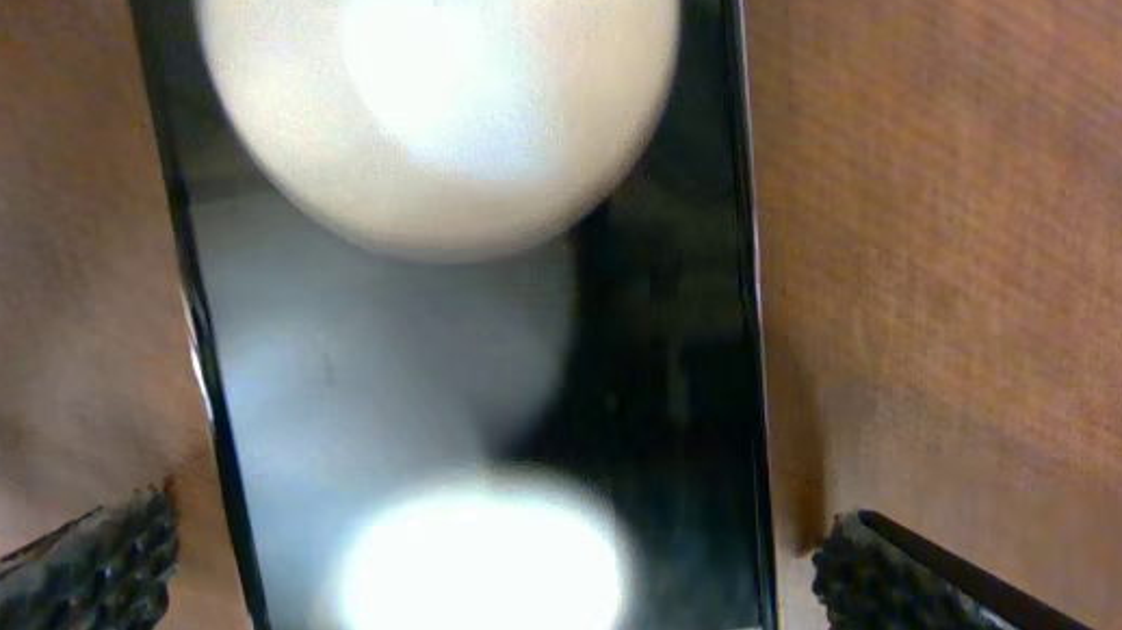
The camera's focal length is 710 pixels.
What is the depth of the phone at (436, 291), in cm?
8.9
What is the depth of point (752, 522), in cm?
9.4
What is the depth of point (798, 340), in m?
0.10
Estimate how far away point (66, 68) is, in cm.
8.9
